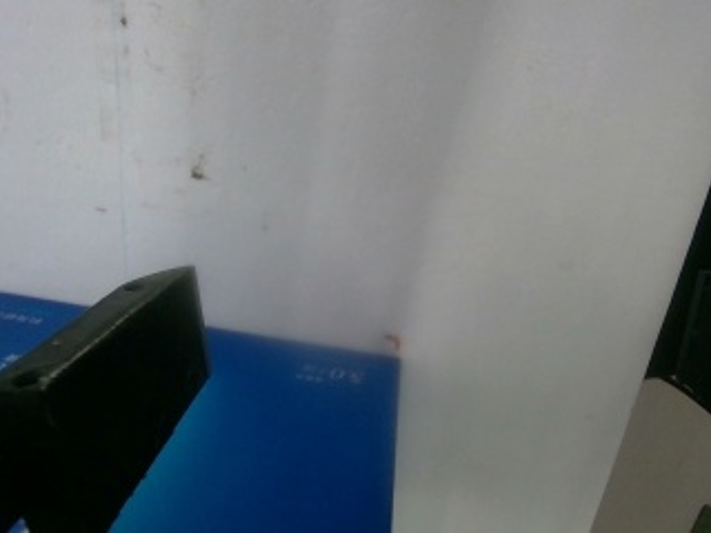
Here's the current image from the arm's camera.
depth to the carton located at (265,443) - 0.20 metres
the point at (32,274) vs the point at (381,121) farther - the point at (32,274)
camera-to-point at (292,94) distance - 0.24 metres
depth to the point at (265,436) - 0.20 metres
lens-to-point at (305,283) distance - 0.27 metres
camera-to-point at (263,89) distance - 0.24 metres
the point at (423,158) depth (from camera) - 0.24 metres
